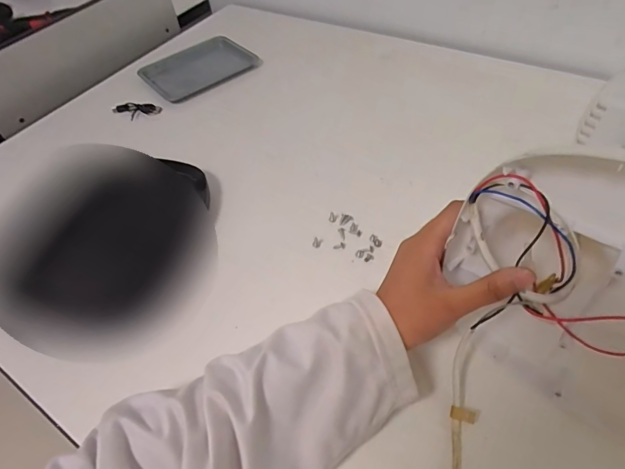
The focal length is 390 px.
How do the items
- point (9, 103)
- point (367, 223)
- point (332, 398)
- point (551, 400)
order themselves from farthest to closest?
point (9, 103), point (367, 223), point (551, 400), point (332, 398)

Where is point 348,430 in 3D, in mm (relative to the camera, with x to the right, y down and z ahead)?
(25, 132, 261)

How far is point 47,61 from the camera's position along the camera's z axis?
1.872ft

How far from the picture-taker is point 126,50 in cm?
69.0

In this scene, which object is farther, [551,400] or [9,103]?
[9,103]

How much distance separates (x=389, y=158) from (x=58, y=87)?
52.0cm

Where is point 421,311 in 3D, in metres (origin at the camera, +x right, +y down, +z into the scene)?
(0.074, 0.053, 0.265)

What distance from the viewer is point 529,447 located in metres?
0.276

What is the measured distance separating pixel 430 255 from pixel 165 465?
8.42 inches

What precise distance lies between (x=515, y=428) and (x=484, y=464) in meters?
0.035

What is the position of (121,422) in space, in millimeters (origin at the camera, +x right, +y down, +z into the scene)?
(-118, 117, 239)

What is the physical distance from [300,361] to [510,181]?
17.4cm

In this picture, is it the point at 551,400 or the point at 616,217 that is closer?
the point at 616,217

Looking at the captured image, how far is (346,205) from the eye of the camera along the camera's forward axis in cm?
43.0

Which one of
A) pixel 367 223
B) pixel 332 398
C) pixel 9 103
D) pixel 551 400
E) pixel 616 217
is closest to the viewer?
pixel 616 217

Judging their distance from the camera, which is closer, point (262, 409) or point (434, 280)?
point (262, 409)

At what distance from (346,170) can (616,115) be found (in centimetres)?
27.0

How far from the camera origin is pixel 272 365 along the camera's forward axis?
0.849 feet

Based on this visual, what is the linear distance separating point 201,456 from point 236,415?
0.094 ft

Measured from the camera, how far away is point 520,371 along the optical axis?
0.305m

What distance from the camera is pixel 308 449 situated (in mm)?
253

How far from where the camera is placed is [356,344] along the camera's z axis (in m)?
0.265

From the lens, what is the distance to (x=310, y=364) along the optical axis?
262mm
